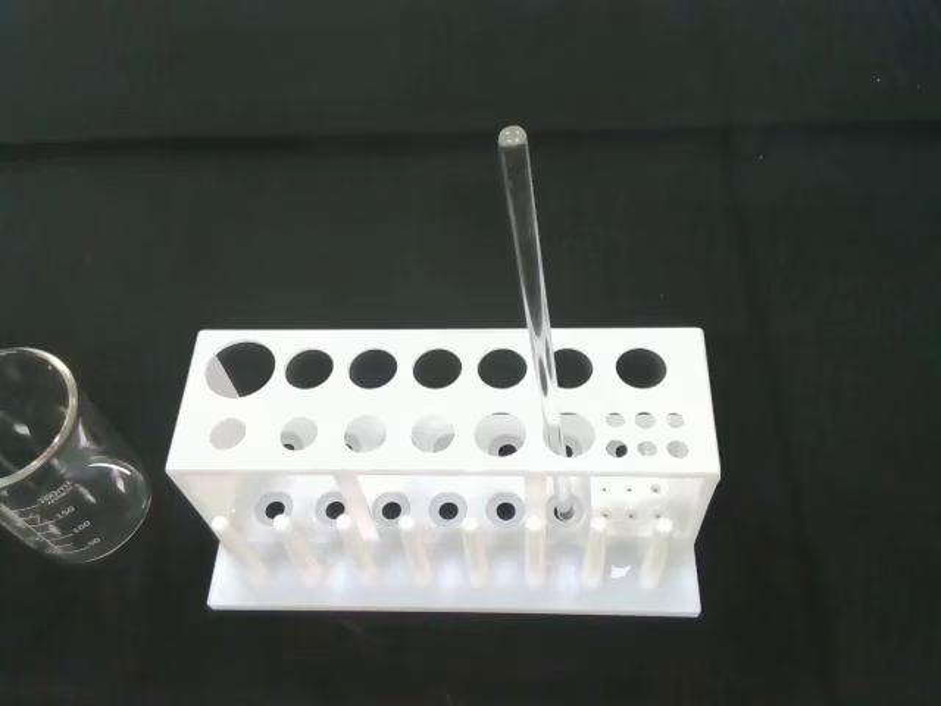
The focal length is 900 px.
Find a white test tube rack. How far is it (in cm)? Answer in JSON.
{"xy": [341, 456], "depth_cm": 36.8}
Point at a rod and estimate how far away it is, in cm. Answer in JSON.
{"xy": [515, 146], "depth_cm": 23.7}
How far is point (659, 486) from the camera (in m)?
0.427
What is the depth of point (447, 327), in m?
0.508
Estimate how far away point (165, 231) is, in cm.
55.7
